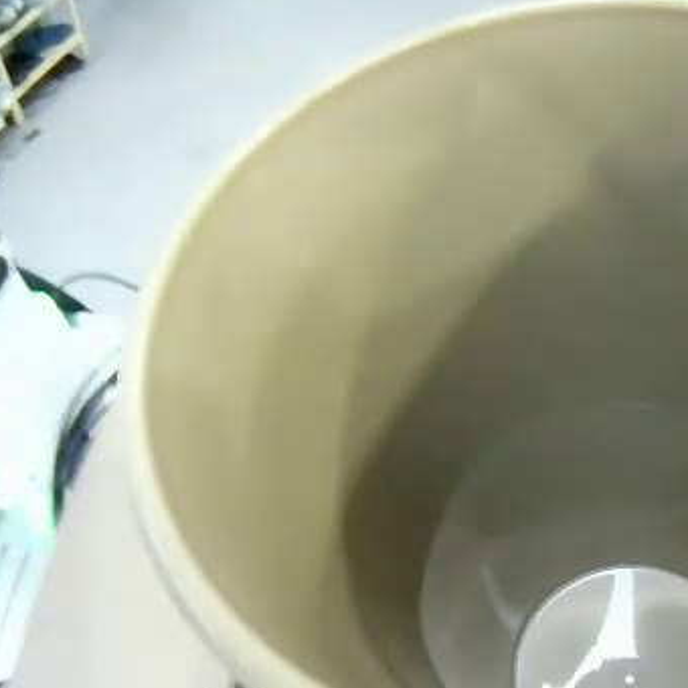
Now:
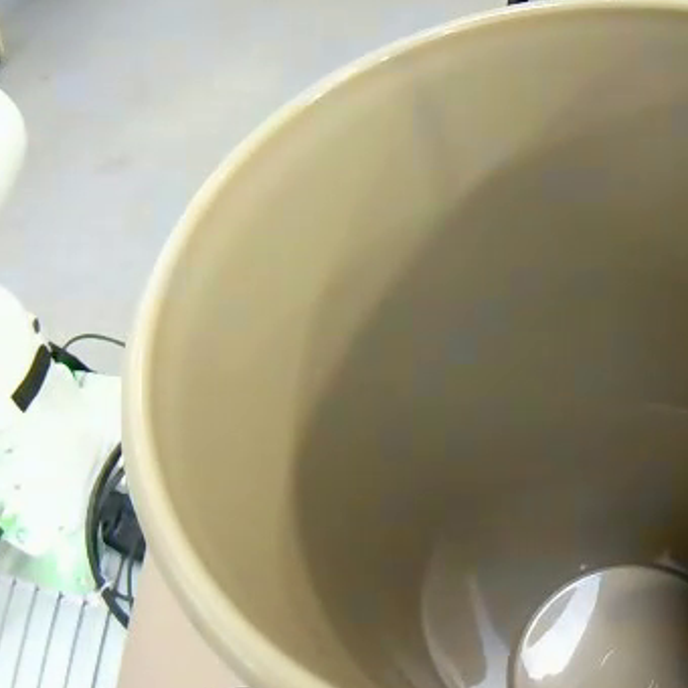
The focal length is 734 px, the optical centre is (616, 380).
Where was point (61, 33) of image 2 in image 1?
[147, 35]
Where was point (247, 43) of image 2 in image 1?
[335, 36]
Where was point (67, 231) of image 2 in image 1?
[145, 220]
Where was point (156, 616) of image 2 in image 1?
[69, 566]
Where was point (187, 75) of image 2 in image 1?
[272, 68]
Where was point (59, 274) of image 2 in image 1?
[134, 261]
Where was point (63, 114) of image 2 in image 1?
[146, 109]
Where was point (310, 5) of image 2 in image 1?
out of view
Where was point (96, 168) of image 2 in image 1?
[177, 159]
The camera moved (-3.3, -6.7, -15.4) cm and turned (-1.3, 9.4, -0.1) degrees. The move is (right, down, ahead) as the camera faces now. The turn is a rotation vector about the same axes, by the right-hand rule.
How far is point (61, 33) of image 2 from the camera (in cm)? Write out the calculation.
In image 1: (147, 35)
Lens distortion: too large to triangulate
Depth ≈ 212.8 cm
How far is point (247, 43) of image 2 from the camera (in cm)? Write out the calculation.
In image 1: (335, 36)
Lens distortion: too large to triangulate
Depth ≈ 222.3 cm
